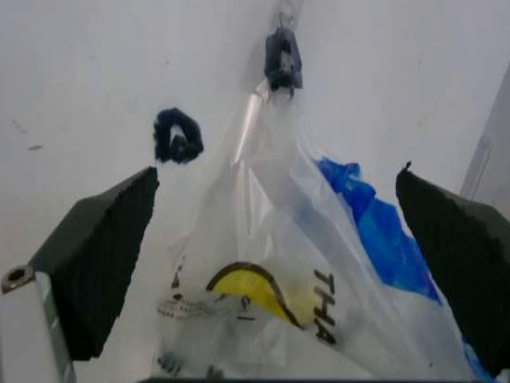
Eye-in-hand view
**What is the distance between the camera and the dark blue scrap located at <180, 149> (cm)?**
It's 36.9 cm away.

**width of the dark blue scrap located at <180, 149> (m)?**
I'd say 0.054 m.

